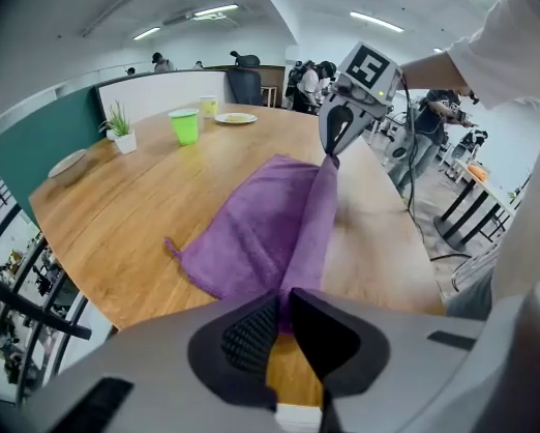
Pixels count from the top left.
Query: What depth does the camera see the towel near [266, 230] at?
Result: Depth: 18.5 cm.
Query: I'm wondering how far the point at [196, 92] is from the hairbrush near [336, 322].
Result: I can't find the hairbrush in this picture.
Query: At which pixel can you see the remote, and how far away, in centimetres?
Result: I can't tell, because I don't see any remote.
